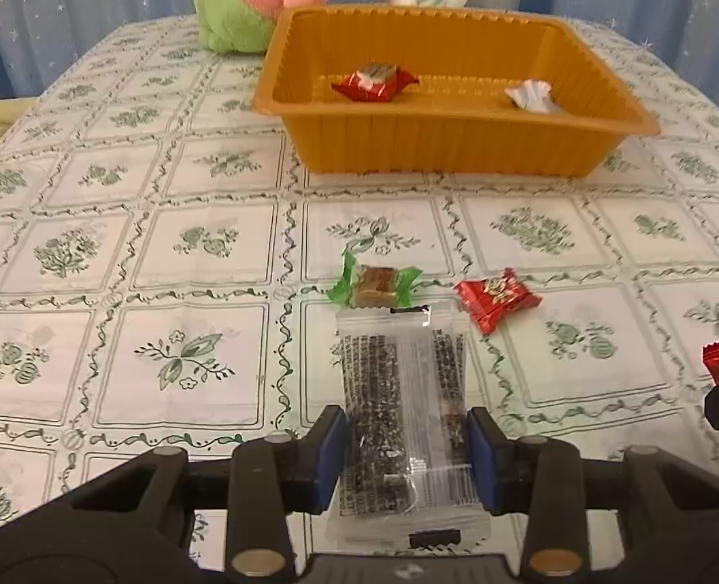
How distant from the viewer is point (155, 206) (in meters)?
0.325

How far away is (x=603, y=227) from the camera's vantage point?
312mm

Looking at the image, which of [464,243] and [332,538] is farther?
[464,243]

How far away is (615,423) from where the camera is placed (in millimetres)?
212

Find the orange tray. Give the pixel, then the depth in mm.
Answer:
(449,153), 329 mm

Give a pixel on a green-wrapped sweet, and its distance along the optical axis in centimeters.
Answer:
[373, 284], 25.5 centimeters

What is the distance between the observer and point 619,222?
1.033ft

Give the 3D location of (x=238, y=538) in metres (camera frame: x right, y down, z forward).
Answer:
(-0.018, 0.036, 0.067)

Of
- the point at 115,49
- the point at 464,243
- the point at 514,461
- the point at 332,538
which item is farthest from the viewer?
the point at 115,49

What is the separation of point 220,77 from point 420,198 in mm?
275

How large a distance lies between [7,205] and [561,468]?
0.413 meters

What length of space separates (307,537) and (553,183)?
0.290 m

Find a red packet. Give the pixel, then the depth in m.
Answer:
(496, 299), 0.249 m

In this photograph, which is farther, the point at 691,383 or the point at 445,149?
the point at 445,149

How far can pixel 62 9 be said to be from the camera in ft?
2.844

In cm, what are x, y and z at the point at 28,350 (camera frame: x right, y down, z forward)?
(-18.6, 3.2, 23.9)

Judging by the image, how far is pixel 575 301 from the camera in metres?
0.265

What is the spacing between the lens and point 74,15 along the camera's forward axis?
0.873 m

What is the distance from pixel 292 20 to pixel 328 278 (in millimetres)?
269

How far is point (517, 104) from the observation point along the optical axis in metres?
0.410

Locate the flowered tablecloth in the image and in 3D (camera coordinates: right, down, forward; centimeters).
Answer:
(81, 251), at (-18.1, -2.6, 29.3)
